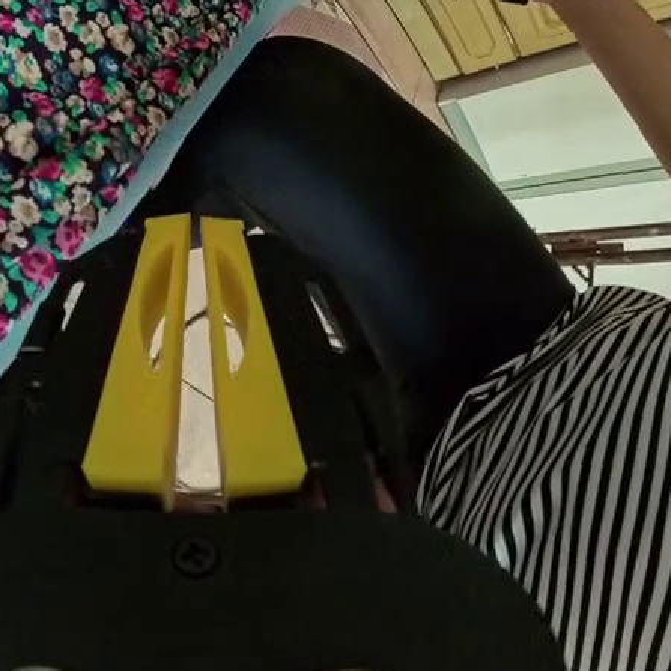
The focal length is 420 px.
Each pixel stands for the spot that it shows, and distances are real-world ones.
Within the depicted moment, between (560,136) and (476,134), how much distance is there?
0.373 meters

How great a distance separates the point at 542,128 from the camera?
5.105 feet

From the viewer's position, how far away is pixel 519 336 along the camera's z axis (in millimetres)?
361

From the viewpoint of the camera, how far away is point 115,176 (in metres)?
0.168

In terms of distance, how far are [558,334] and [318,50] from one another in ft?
0.992

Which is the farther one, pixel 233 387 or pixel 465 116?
pixel 465 116

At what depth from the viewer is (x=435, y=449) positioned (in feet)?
1.150

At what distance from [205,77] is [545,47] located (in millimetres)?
1698

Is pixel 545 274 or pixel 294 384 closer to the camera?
pixel 294 384

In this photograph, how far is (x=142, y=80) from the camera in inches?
6.73

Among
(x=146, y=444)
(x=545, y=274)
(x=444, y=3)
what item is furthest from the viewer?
(x=444, y=3)

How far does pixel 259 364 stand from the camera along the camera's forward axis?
83 millimetres

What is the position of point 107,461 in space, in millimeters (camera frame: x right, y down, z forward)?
(-35, 22, 62)

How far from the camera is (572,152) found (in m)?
1.594

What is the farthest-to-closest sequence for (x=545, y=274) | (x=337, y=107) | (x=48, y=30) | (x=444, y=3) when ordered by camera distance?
1. (x=444, y=3)
2. (x=545, y=274)
3. (x=337, y=107)
4. (x=48, y=30)

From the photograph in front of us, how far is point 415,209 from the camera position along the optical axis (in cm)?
31.2

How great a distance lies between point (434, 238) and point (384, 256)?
4.3 cm

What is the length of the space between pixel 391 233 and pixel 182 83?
180 millimetres

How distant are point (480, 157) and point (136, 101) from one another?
194.9cm

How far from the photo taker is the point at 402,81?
1.450m

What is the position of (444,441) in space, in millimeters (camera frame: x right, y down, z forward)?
(90, 86, 345)

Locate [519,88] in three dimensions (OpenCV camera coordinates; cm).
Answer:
(77.7, -87.6, 142.6)

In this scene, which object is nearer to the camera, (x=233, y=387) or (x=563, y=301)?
(x=233, y=387)
